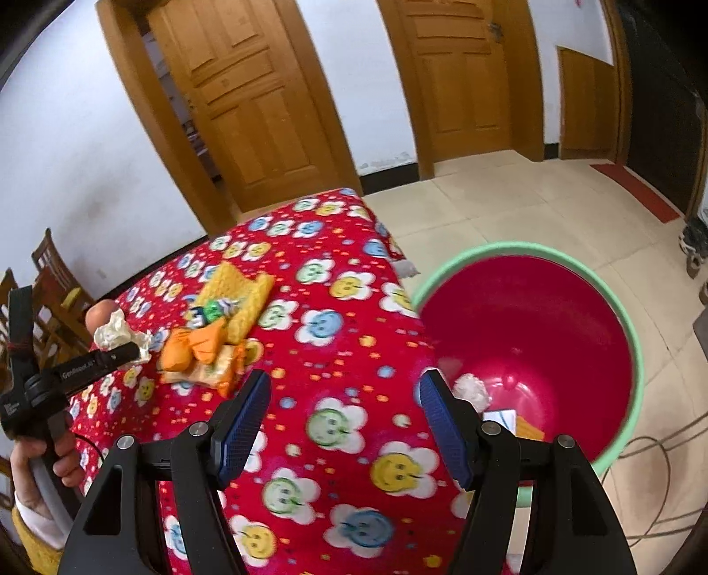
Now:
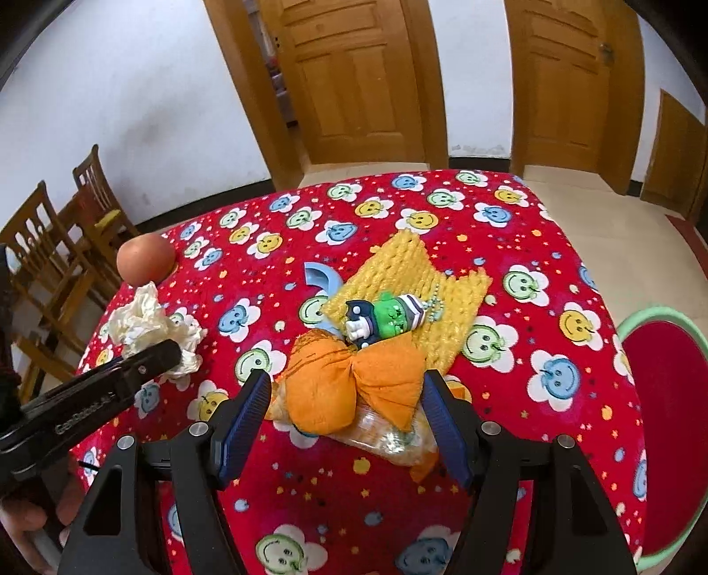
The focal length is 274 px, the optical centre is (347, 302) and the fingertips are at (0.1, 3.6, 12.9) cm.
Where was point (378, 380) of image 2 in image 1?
[194, 341]
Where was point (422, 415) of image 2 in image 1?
[220, 357]
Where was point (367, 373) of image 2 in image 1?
[192, 339]
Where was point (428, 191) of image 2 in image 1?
[270, 226]
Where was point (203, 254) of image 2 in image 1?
[140, 308]
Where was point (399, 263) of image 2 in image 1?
[219, 282]
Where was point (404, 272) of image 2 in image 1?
[225, 286]
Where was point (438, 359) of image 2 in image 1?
[235, 329]
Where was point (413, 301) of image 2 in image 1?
[224, 301]
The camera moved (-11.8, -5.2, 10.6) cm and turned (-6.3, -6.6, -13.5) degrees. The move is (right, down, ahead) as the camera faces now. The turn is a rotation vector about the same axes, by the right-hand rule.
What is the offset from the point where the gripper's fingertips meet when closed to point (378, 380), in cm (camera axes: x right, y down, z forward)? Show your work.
In image 1: (194, 341)
Lens distortion: too large to triangulate
Estimated depth ≈ 11.2 cm
Right of the camera = (x - centre x) * depth / focal length = (378 - 347) * 11.2 / 274 = 1.3 cm
Down from the camera = (y - centre y) * depth / focal length = (380 - 302) * 11.2 / 274 = 3.2 cm
Offset = (right, down, depth) - fingertips = (1.3, 3.2, 11.2) - (0.1, 3.6, 12.9) = (1.2, -0.4, -1.7) cm
Between the fingers? yes
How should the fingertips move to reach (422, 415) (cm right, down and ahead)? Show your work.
In image 1: (220, 357)
Lens distortion: too large to triangulate
Estimated depth ≈ 11.1 cm
Right of the camera ≈ 3.3 cm
Down from the camera ≈ 5.0 cm
Offset = (right, down, depth) - fingertips = (3.3, 5.0, 11.1) - (0.1, 3.6, 12.9) = (3.2, 1.4, -1.8) cm
Between the fingers? maybe
